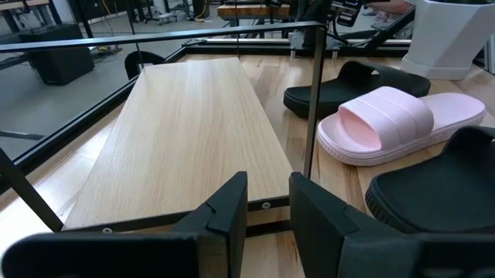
The black slide at [356, 81] - right of the hand or not? Format: JSON
Answer:
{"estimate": true}
How big is the sideways gap from the hand to the pink slide at [387, 123], and which way? (Unit: cm) Format: JSON Use signs: + is left.
Answer:
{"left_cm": -14.9}
Camera distance of the pink slide at [387, 123]? (Unit: cm) Format: JSON
Answer:
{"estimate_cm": 28.8}
What's the depth to the black slide at [356, 81]? (Unit: cm) Format: JSON
Answer:
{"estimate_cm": 43.3}
